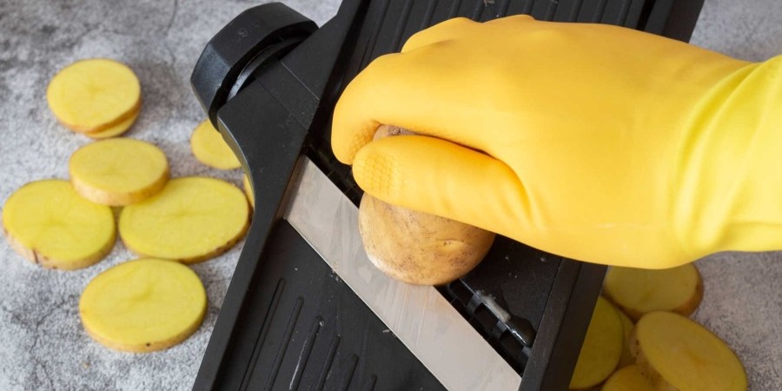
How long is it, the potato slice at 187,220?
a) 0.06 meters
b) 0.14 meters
a
